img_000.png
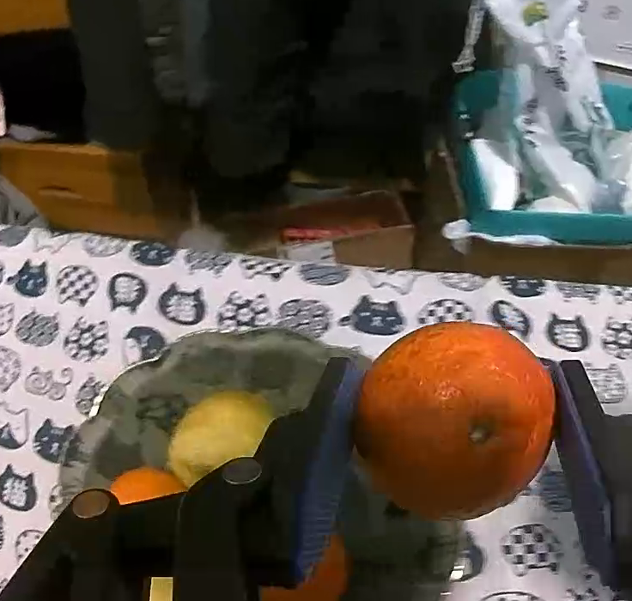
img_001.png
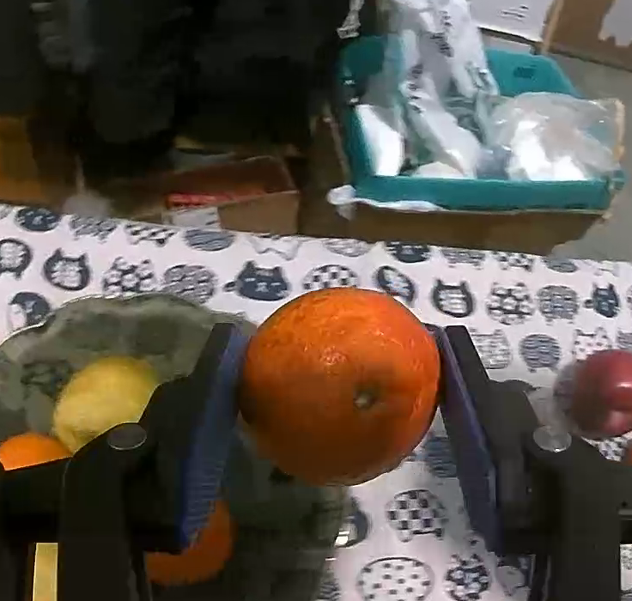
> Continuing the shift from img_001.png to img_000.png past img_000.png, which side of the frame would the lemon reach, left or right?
Right
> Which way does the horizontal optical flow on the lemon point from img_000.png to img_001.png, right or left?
Left
